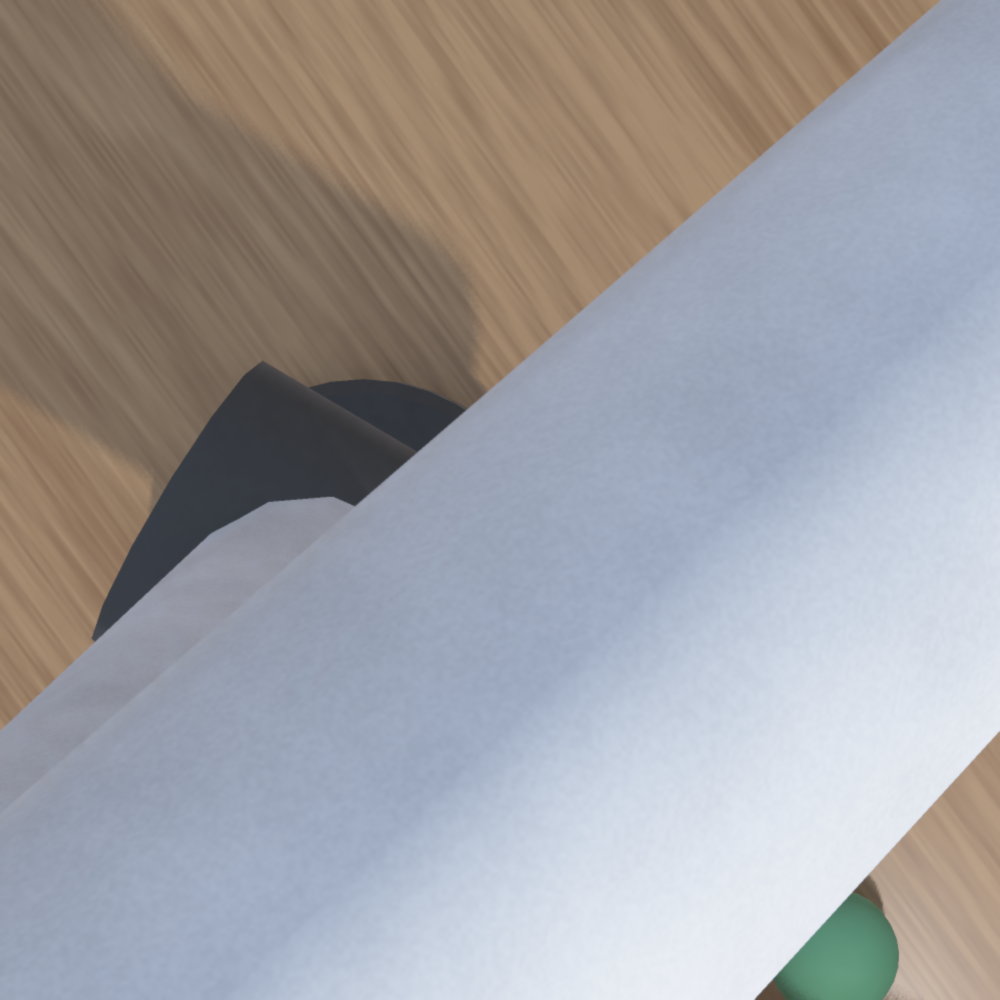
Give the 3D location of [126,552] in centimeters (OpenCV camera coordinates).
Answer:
(-11.8, 1.7, 76.4)

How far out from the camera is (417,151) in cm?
75.6

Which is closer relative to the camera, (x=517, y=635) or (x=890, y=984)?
(x=517, y=635)

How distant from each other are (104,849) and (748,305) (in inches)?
3.43

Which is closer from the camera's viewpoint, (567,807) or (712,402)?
(567,807)

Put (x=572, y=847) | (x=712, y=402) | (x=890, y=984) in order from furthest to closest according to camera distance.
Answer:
(x=890, y=984) → (x=712, y=402) → (x=572, y=847)

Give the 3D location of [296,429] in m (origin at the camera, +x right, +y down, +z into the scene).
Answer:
(-0.052, -0.018, 0.615)

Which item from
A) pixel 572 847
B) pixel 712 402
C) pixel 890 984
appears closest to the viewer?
pixel 572 847

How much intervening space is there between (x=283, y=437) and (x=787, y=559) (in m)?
0.384

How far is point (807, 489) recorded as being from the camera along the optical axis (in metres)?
0.240

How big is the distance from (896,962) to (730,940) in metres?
0.521

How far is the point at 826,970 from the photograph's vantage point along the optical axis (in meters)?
0.724

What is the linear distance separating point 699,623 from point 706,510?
0.039 feet

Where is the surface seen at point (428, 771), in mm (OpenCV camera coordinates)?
(-7, 25, 220)

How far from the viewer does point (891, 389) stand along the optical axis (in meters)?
0.246

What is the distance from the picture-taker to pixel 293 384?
24.98 inches

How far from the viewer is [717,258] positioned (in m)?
0.261

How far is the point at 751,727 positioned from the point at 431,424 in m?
0.497

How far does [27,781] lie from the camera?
39.8 centimetres

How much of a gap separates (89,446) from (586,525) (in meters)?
0.545

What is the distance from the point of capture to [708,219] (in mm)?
274

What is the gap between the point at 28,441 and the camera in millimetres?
763
